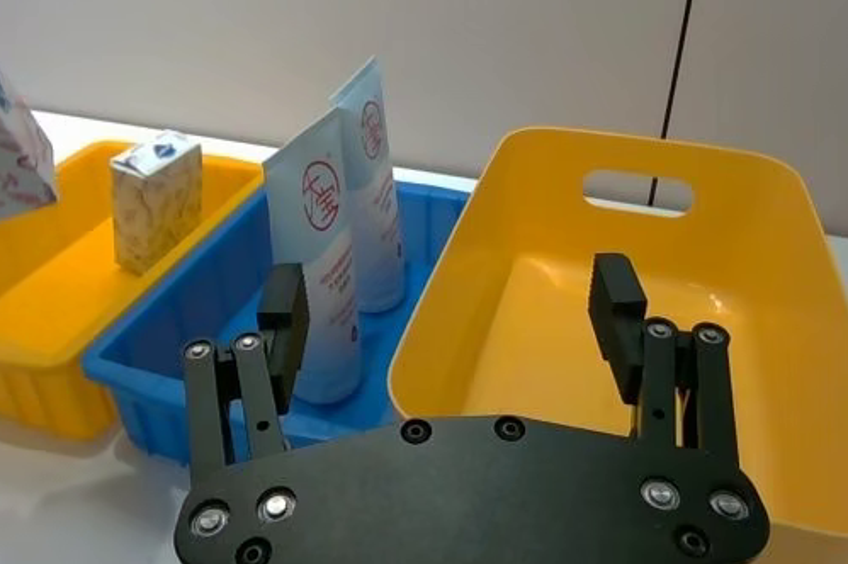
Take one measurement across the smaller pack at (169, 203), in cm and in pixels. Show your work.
True size: about 6.5 cm
Edges: (111, 203), (201, 203)
Apparent size = 201 - 111 = 90 px
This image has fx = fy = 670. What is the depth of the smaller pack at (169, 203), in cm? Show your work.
Distance = focal length * true size / apparent size = 670 * 6.5 / 90 = 48.4 cm
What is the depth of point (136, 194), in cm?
45.7
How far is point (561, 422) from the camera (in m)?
0.368
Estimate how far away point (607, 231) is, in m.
0.441
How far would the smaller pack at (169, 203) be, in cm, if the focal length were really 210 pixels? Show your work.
Distance = focal length * true size / apparent size = 210 * 6.5 / 90 = 15.2 cm
